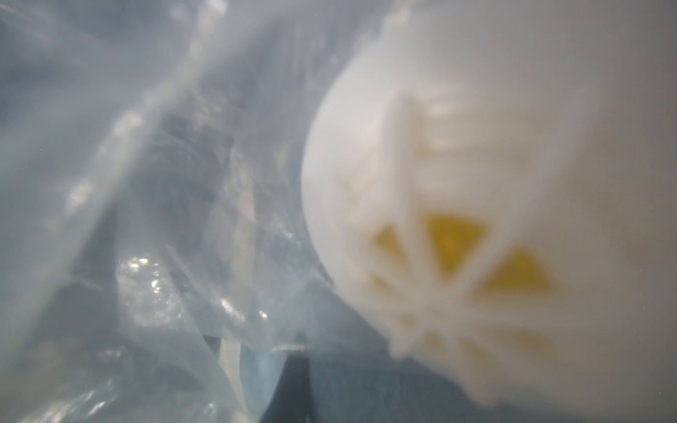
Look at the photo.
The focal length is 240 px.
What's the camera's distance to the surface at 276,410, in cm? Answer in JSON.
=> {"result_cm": 7}
